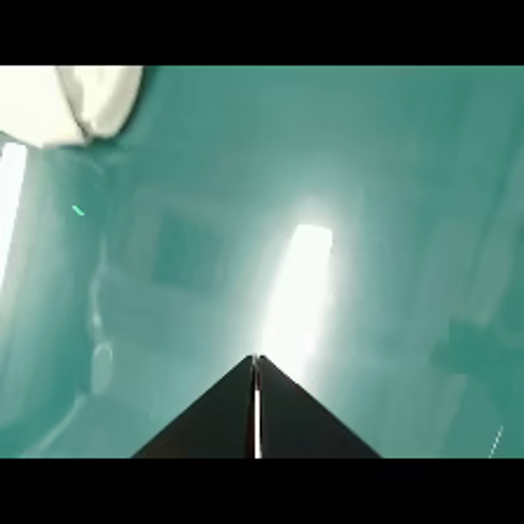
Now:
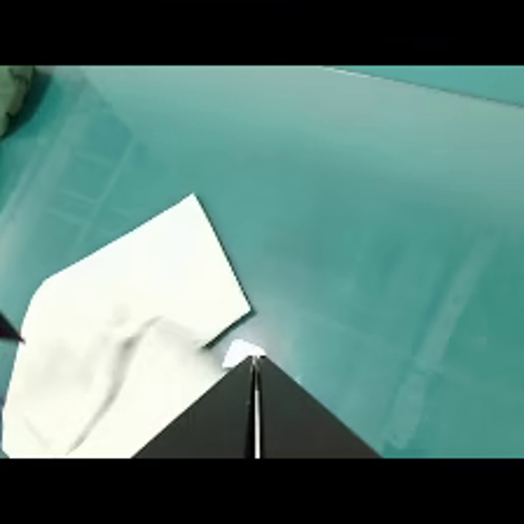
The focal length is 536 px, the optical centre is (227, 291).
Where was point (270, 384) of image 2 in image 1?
on the gripper
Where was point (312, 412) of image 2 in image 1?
on the gripper
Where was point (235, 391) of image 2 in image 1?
on the gripper
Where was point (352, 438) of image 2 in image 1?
on the gripper
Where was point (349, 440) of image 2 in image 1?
on the gripper
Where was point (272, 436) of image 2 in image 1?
on the gripper
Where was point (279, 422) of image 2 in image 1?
on the gripper
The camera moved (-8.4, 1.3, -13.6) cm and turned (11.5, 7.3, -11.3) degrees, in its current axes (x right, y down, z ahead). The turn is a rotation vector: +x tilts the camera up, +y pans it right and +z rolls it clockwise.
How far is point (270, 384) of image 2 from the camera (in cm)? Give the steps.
In image 1: it moves with the camera, so can't triangulate
Depth by eye ≈ 14.5 cm
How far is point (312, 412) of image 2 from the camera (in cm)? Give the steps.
In image 1: it moves with the camera, so can't triangulate
Depth by eye ≈ 12.5 cm
